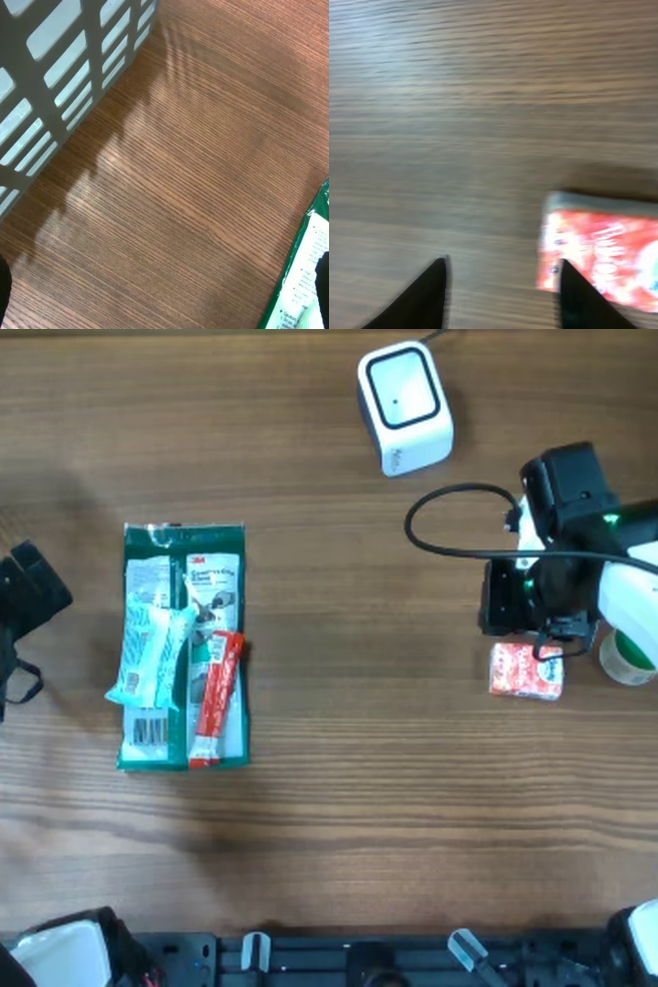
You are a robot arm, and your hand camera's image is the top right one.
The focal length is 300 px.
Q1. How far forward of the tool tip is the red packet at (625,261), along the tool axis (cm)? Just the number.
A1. 4.5

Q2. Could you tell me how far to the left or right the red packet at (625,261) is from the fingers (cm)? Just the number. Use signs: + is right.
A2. 6.2

